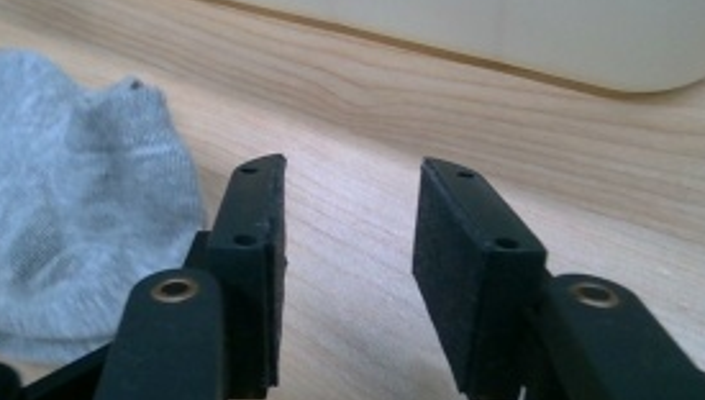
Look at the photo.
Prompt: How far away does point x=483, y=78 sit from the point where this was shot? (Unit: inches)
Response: about 6.9 inches

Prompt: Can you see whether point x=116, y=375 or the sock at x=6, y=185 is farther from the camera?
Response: the sock at x=6, y=185

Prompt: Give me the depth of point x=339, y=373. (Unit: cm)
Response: about 12.6 centimeters

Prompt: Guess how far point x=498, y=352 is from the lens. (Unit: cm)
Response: about 7.8 centimeters

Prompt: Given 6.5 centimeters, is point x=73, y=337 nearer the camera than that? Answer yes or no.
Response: no

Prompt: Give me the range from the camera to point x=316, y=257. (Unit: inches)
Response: about 5.7 inches

